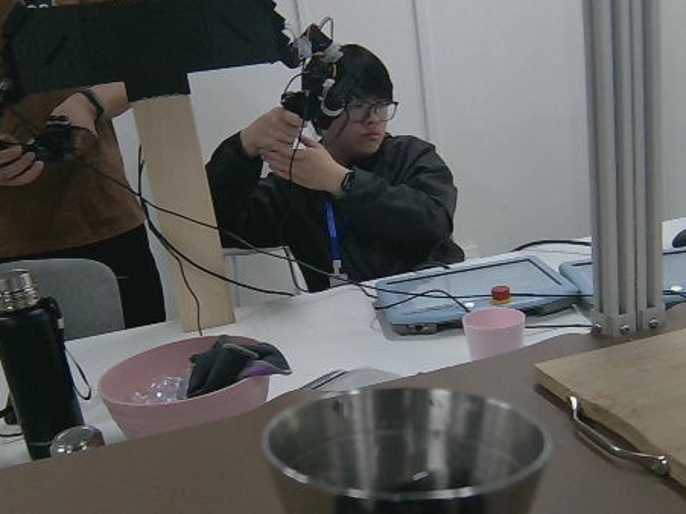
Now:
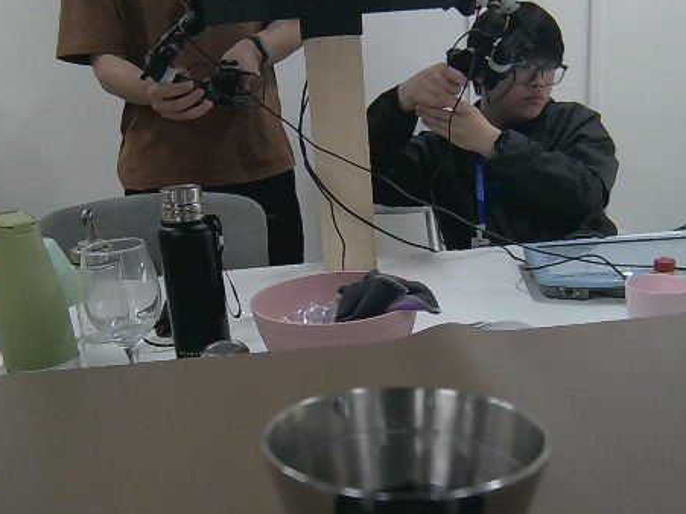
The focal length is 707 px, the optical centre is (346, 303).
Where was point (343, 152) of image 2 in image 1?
[185, 212]
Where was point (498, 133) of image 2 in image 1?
[343, 172]
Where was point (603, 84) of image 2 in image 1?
[438, 110]
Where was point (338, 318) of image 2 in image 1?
[190, 392]
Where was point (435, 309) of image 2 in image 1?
[287, 370]
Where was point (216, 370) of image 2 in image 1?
[67, 470]
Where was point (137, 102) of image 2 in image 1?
out of view
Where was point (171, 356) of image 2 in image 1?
[20, 450]
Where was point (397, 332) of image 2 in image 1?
[252, 400]
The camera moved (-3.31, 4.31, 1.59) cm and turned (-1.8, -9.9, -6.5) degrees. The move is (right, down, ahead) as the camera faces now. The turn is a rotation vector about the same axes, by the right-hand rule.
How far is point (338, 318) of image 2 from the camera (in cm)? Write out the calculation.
In image 1: (190, 392)
Lens distortion: small
Without the rotation = (190, 392) rotated by (1.8, 9.9, 6.5) degrees = (307, 357)
Parallax in y = 357 - 318 = 39 px
Pixels from centre = 357 - 303 = 54 px
Depth = (focal length · move down - pixels from centre · move ahead) / parallax = (707 · 4.31 - 54 · 1.59) / 39 = (3047.17 - 85.86) / 39 = 2961.31 / 39 = 75.9 cm
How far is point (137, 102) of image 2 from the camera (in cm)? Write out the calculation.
In image 1: out of view, so can't triangulate
Depth ≈ 148.9 cm
